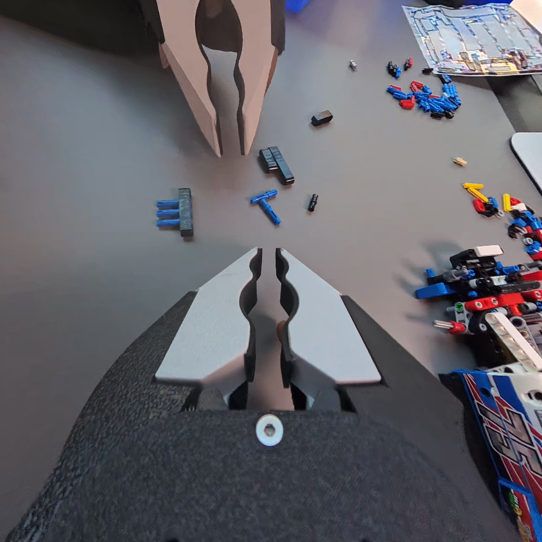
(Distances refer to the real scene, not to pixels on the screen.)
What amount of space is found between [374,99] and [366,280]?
0.745 feet

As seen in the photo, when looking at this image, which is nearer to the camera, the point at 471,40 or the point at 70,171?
the point at 70,171

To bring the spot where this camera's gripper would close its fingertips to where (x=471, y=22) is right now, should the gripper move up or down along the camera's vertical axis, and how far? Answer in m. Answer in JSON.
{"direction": "up", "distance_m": 0.367}

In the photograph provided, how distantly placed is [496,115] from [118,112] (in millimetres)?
459

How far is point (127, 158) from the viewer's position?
0.175 m

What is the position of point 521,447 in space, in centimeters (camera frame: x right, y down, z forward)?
(14.8, 10.4, 13.5)

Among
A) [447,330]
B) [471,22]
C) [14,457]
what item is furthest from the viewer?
[471,22]

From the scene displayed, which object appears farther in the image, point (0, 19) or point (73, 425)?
point (0, 19)

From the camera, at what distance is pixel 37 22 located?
19.1cm

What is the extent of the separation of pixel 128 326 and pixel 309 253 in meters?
0.134

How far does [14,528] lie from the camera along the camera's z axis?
9.6 centimetres

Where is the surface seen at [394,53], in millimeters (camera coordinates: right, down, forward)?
(167, -295, 308)

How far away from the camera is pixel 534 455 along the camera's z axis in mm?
130

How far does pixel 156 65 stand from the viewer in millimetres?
211

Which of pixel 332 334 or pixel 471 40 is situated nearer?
pixel 332 334

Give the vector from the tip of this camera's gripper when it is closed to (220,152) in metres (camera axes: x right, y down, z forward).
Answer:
(-0.037, -0.071, 0.012)

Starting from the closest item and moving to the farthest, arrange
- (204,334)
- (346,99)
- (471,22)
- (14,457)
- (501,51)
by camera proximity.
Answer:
(204,334) → (14,457) → (346,99) → (501,51) → (471,22)

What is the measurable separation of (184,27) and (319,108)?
15.2 centimetres

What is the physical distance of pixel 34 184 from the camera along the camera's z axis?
15.4 cm

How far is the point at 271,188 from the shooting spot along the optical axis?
19.4 cm

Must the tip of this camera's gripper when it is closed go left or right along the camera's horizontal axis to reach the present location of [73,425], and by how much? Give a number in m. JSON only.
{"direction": "left", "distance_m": 0.100}

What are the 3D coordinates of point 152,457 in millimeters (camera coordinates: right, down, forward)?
(-24, 37, 45)

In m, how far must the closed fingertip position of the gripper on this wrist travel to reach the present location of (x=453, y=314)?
0.165

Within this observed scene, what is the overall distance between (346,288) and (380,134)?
0.609 feet

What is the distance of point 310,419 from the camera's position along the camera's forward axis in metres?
0.051

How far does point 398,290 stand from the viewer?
0.615 feet

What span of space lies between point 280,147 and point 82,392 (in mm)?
230
